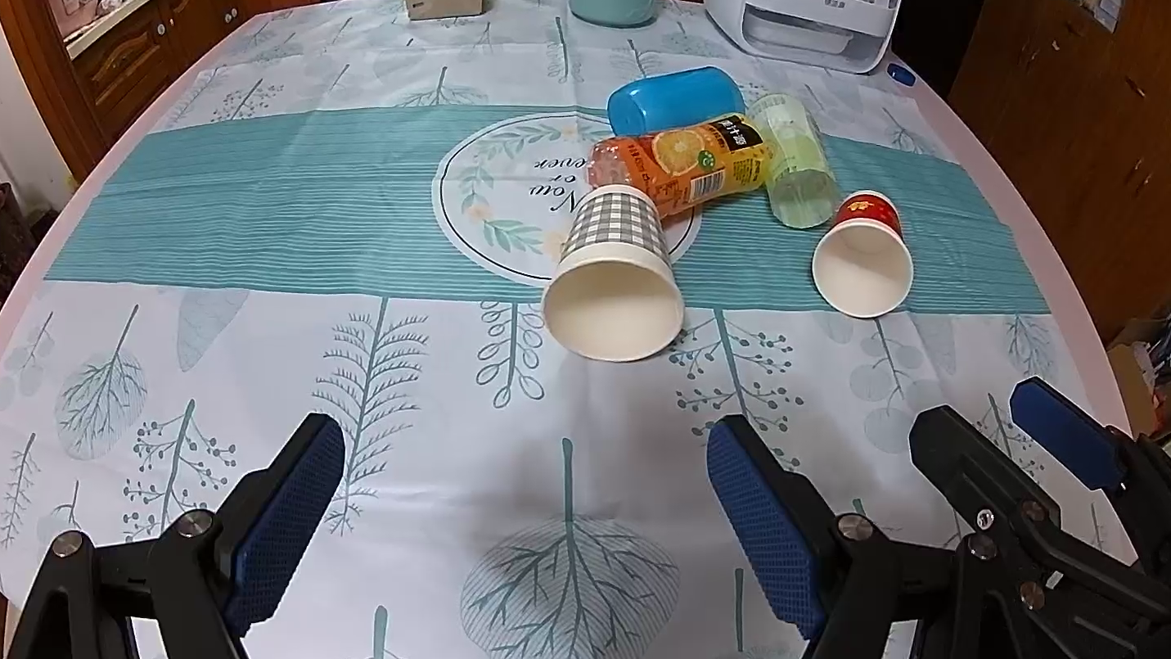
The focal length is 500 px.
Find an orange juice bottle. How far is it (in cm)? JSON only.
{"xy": [684, 168], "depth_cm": 30.5}
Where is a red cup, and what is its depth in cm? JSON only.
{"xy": [861, 257], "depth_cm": 27.9}
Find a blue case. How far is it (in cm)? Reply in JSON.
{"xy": [684, 98], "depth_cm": 36.0}
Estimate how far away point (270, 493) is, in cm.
8.0
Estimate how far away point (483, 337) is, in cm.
28.7
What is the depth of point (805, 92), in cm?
48.9
